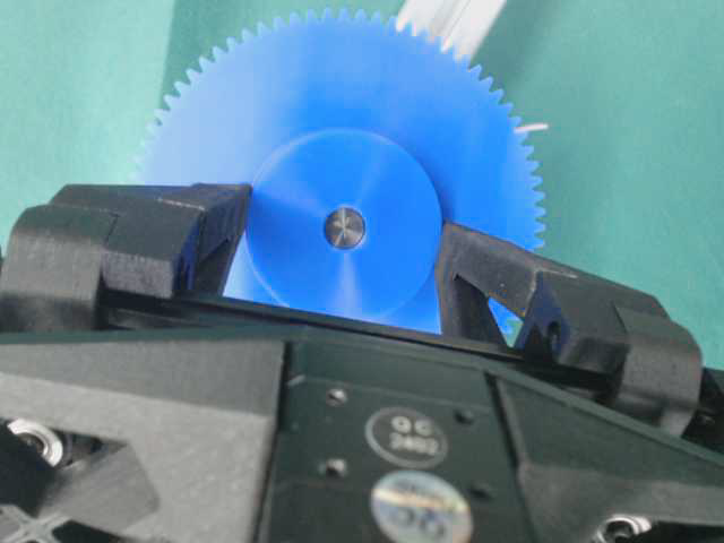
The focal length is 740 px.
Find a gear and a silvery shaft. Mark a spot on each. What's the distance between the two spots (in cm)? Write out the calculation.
Gear: pixel (341, 170), depth ≈ 19.3 cm
Silvery shaft: pixel (345, 230), depth ≈ 19.6 cm
Offset across the image ≈ 1.6 cm
Depth offset = 19.6 - 19.3 = 0.3 cm
Straight-line distance = sqrt(offset across the image^2 + depth offset^2) = sqrt(1.6^2 + 0.3^2) = 1.6 cm
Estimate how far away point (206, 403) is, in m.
0.092
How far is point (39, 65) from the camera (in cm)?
23.5
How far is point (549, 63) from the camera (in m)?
0.269
